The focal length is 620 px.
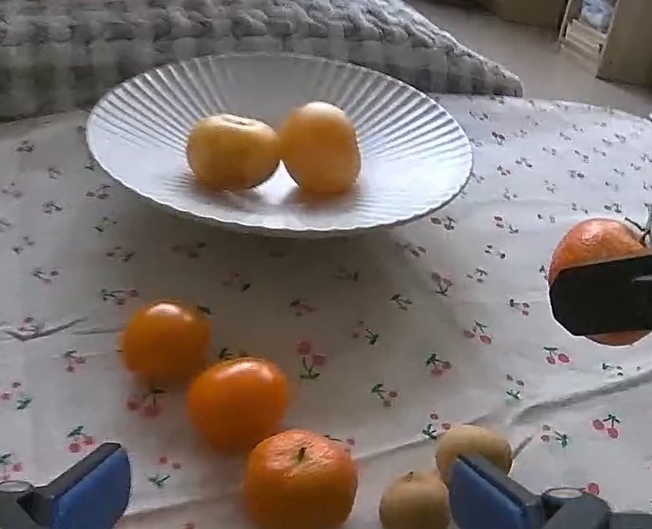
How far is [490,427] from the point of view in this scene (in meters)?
0.241

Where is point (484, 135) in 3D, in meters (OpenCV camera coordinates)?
(0.127, -0.104, 0.472)

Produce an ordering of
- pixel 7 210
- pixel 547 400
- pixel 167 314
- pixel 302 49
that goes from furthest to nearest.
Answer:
pixel 302 49, pixel 7 210, pixel 547 400, pixel 167 314

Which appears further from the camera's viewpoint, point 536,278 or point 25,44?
point 25,44

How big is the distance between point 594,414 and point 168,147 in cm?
26.7

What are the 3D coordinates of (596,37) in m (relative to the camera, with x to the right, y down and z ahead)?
(0.933, -0.794, 1.866)

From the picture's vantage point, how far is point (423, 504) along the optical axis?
0.620 feet

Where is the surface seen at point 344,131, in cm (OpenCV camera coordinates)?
(1.1, -7.2, 32.5)

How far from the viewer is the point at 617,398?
0.267 m

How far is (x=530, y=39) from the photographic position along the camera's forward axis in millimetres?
2135

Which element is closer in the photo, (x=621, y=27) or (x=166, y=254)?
(x=166, y=254)

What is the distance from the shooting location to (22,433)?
0.682 feet

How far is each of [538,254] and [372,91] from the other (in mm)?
152

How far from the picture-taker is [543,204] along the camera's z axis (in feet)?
1.323

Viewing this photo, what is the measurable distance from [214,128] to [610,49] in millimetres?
1953

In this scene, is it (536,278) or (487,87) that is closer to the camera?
(536,278)

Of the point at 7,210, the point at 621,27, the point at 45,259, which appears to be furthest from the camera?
the point at 621,27

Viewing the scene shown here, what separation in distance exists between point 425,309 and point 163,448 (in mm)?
141

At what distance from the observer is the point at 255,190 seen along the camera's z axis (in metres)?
0.342

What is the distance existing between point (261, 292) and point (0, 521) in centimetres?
21.1

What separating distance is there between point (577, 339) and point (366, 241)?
0.407 ft

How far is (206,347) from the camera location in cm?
24.0

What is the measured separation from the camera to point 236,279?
0.965 feet
